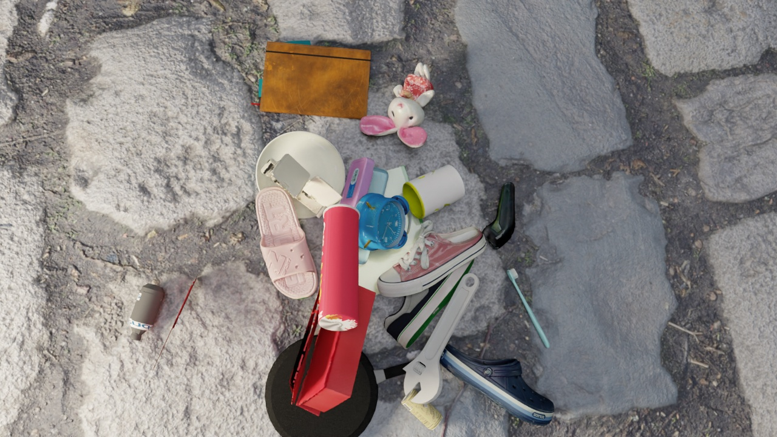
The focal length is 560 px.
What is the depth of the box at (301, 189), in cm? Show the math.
Edges: (269, 159), (329, 206)
True span across the line of sight: about 14.5 cm
Apparent span = sqrt((329 - 269)^2 + (206 - 159)^2) = 76 px
Depth = focal length * true span / apparent span = 560 * 14.5 / 76 = 106.8 cm
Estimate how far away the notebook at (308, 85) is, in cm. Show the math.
Edges: (263, 75), (369, 83)
True span across the line of sight: about 23.7 cm
Apparent span = sqrt((369 - 263)^2 + (83 - 75)^2) = 106 px
Depth = focal length * true span / apparent span = 560 * 23.7 / 106 = 125.2 cm
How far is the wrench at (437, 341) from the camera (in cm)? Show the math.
Edges: (468, 273), (421, 404)
True span across the line of sight: about 27.3 cm
Apparent span = sqrt((468 - 421)^2 + (404 - 273)^2) = 139 px
Depth = focal length * true span / apparent span = 560 * 27.3 / 139 = 110.0 cm
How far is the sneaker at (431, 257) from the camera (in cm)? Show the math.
Edges: (379, 294), (478, 229)
True span across the line of sight: about 23.6 cm
Apparent span = sqrt((478 - 379)^2 + (294 - 229)^2) = 118 px
Depth = focal length * true span / apparent span = 560 * 23.6 / 118 = 112.0 cm
